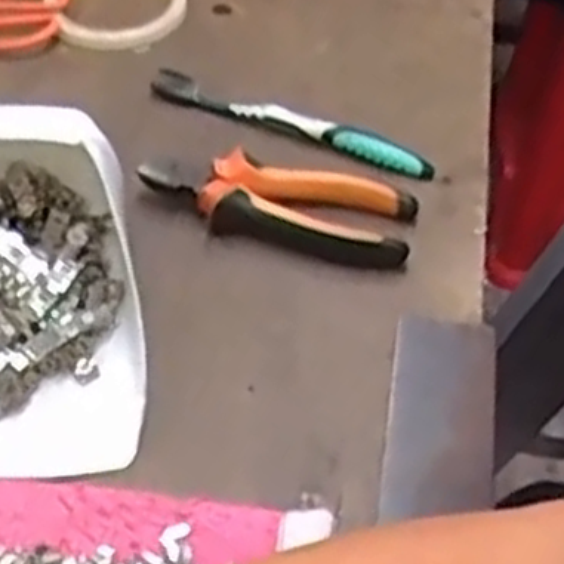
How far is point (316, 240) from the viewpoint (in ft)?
1.868

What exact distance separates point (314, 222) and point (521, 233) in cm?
104.3

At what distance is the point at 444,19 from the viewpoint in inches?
29.81

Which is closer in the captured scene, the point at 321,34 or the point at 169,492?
the point at 169,492

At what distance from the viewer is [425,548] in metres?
0.359

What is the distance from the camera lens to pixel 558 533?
0.345 metres

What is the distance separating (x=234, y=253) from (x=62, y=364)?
11.4 cm

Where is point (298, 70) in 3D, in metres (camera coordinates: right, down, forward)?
(0.011, -0.139, 0.697)

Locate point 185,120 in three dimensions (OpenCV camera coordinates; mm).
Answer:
(-60, -101, 664)

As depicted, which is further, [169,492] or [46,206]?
[46,206]

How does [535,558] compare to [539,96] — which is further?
[539,96]

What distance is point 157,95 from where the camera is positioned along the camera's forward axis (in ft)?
2.198

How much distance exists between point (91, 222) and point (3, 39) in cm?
21.8

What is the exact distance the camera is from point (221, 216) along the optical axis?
22.88 inches

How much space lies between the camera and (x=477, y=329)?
0.534 meters

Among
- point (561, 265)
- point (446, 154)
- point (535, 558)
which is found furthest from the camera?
point (561, 265)

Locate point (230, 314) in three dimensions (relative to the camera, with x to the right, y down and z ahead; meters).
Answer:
(-0.026, 0.016, 0.548)

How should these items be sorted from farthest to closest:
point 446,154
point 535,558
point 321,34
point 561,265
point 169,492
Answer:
point 561,265, point 321,34, point 446,154, point 169,492, point 535,558

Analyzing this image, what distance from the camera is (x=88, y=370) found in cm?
51.9

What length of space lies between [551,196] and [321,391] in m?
1.071

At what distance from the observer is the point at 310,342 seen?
1.771 feet

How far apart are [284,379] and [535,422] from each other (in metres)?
0.600

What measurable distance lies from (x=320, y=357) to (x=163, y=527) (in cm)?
12.2
